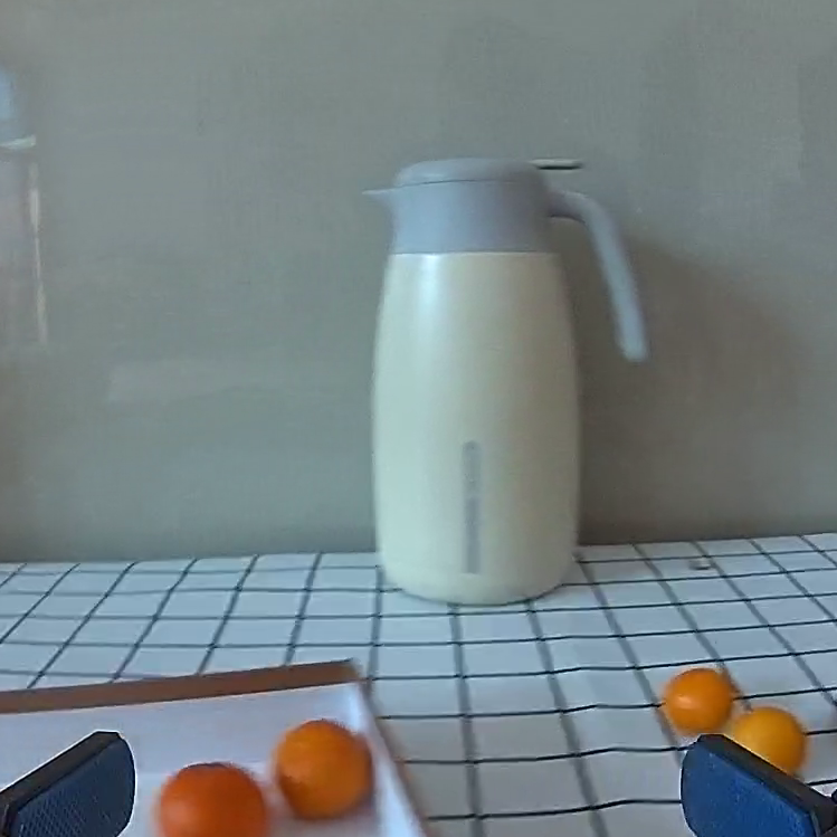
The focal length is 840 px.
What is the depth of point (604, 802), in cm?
32.6
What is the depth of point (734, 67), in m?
0.531
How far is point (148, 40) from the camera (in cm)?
53.1
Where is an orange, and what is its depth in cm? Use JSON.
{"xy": [209, 809], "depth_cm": 28.1}
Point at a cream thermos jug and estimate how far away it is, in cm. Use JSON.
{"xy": [476, 370], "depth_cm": 47.7}
